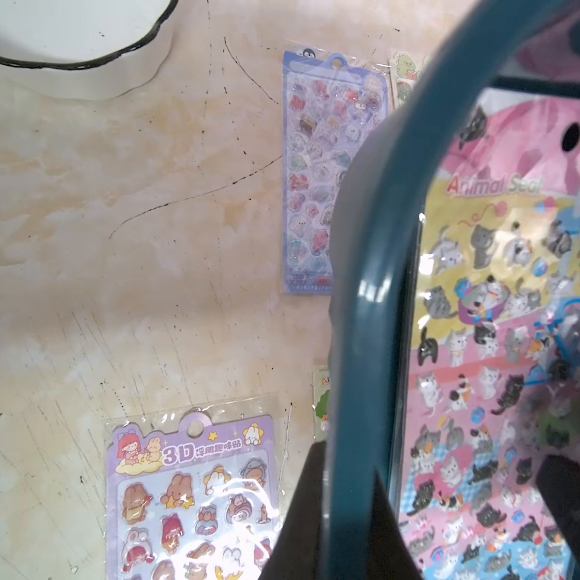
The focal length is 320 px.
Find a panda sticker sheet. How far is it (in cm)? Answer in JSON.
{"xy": [192, 490], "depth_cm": 19.2}
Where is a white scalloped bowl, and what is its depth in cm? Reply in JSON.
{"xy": [79, 49], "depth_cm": 21.2}
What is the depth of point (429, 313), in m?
0.100
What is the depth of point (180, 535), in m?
0.186
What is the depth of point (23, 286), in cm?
18.6
